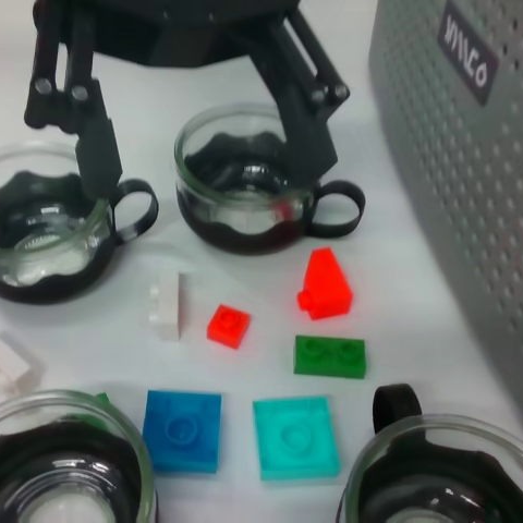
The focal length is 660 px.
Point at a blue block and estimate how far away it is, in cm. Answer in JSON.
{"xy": [182, 420], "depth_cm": 27.5}
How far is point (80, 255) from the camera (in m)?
0.30
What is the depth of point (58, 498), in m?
0.26
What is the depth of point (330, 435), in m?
0.27
